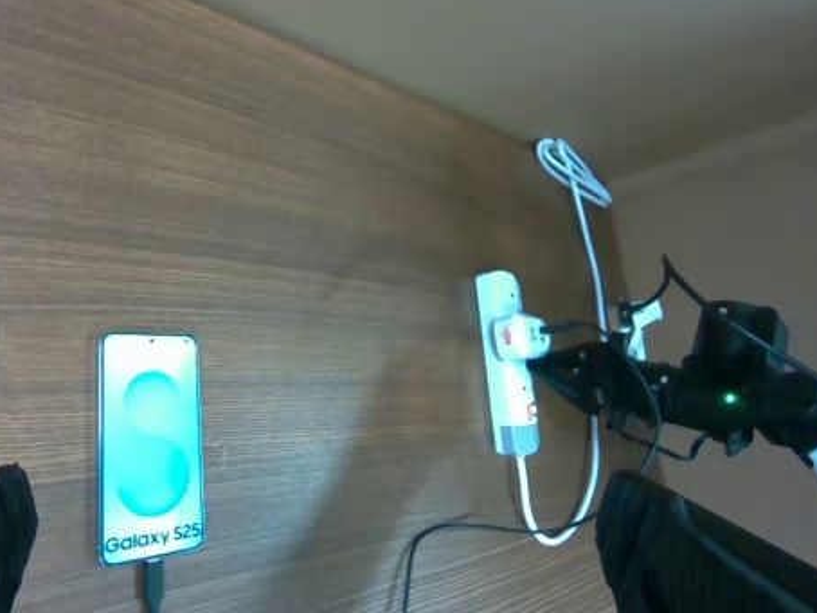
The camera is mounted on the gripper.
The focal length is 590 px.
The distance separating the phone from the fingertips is 31.8 cm.
